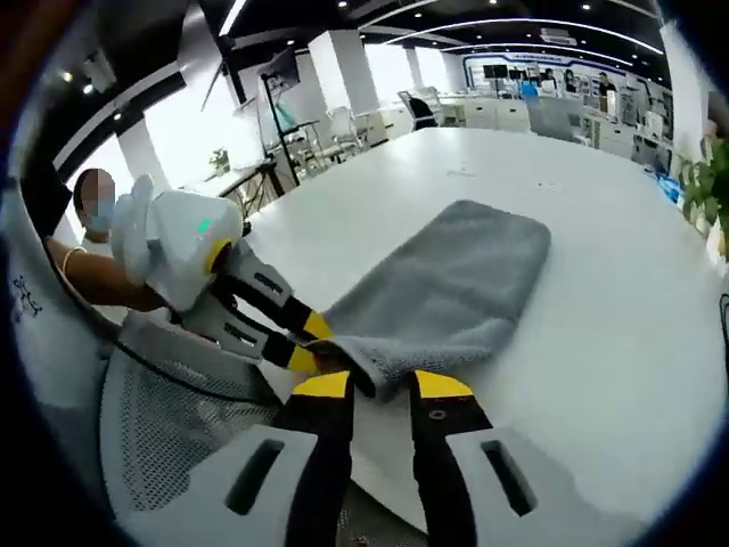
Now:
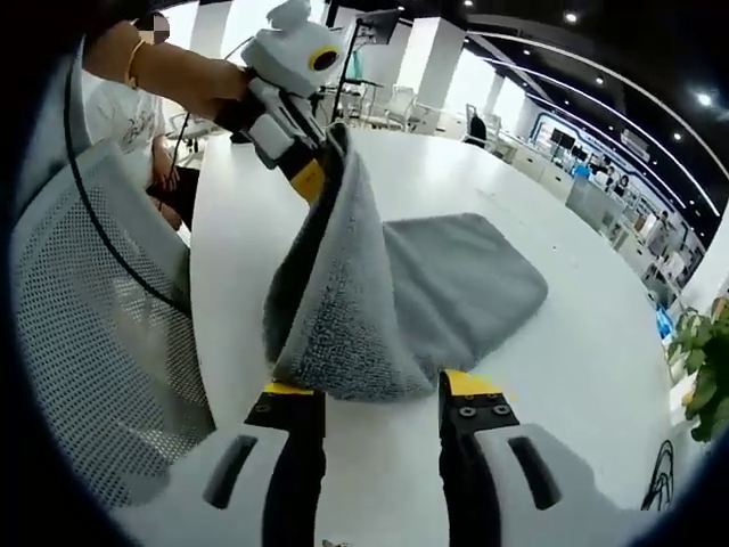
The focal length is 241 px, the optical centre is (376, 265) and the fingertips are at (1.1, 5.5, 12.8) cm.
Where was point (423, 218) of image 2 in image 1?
[418, 233]
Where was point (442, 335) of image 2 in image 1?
[477, 320]
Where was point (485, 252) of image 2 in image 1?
[483, 229]
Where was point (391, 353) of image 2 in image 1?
[445, 351]
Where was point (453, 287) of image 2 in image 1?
[469, 277]
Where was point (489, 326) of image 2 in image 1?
[511, 292]
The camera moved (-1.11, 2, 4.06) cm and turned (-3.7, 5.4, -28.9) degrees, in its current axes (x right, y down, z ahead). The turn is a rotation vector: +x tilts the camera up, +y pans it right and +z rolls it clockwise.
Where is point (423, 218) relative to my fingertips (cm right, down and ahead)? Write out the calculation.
In image 1: (418, 233)
Lens distortion: too large to triangulate
Estimated depth ~ 32.6 cm
Right of the camera ~ 6.5 cm
Down from the camera ~ -6.6 cm
Offset = (right, down, depth) - fingertips = (6.5, -6.6, 32.6) - (1.1, 5.5, 12.8) = (5.4, -12.1, 19.8) cm
Would the fingertips close on that exact spot? no
